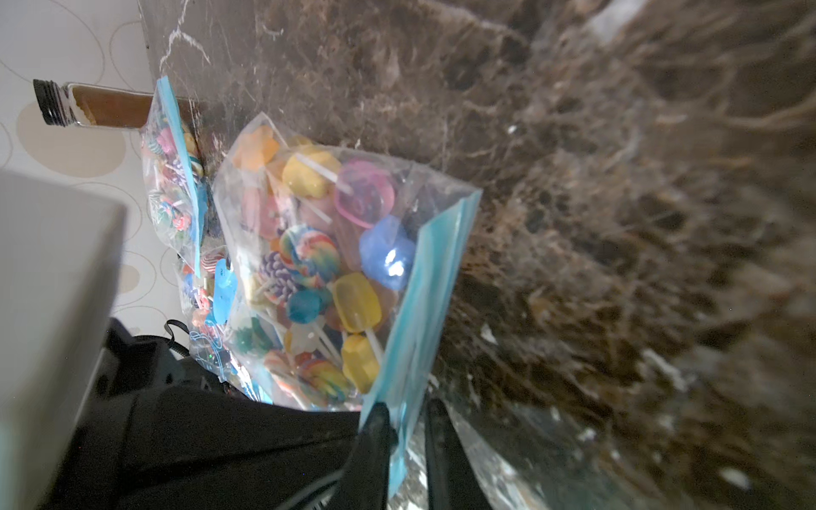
Is the ziploc bag at 171,165 less than 80 cm away from the gripper tips or not?

Yes.

